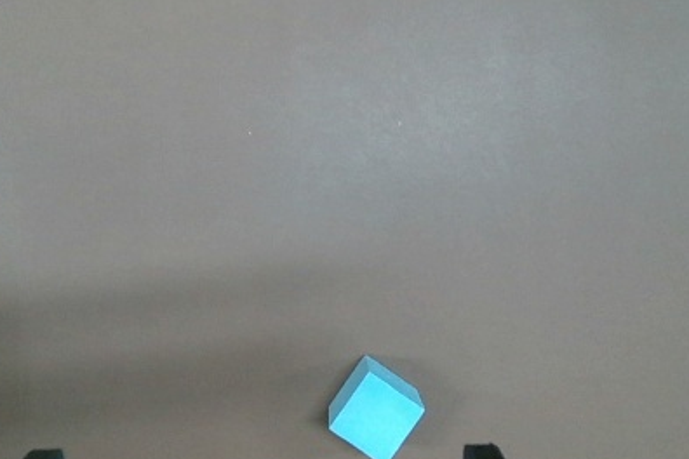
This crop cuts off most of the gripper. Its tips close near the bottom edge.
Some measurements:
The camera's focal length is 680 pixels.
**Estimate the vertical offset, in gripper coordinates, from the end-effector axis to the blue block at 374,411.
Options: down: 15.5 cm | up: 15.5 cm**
down: 15.5 cm

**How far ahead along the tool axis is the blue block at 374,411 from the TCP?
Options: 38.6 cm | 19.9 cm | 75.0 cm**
38.6 cm

